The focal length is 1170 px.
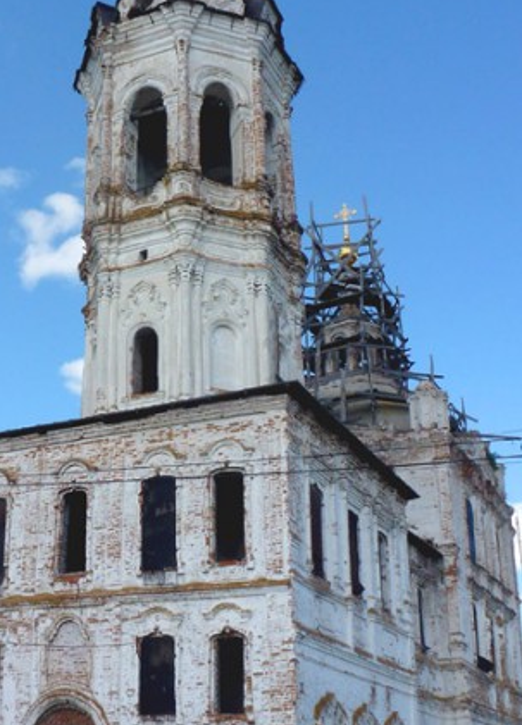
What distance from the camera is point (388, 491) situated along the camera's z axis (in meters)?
32.1

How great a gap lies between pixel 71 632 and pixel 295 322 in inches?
449

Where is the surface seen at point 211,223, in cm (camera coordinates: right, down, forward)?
(-134, -375, 3139)

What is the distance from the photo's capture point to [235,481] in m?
25.6

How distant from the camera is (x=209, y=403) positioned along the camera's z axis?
1020 inches

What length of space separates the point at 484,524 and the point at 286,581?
23.2 m

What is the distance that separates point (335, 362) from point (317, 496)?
24.1 meters

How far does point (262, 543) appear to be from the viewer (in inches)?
971

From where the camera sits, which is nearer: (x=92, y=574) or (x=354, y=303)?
(x=92, y=574)

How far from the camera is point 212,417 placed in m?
25.9

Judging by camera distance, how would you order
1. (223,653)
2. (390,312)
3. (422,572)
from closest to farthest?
(223,653)
(422,572)
(390,312)

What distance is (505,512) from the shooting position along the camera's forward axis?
49931 mm

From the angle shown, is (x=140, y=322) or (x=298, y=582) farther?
(x=140, y=322)

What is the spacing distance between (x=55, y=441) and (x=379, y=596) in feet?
29.8

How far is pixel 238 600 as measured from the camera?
80.3ft

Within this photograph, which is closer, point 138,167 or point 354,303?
point 138,167

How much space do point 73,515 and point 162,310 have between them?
636 centimetres

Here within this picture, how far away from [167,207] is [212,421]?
7633 mm

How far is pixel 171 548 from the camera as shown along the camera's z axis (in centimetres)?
2569

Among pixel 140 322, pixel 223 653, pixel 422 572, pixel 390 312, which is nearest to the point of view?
pixel 223 653

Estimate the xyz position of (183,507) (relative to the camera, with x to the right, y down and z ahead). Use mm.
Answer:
(-1684, 3118, 25692)

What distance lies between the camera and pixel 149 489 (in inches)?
1035

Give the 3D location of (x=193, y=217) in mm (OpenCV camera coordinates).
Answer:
(-1777, -3830, 30892)
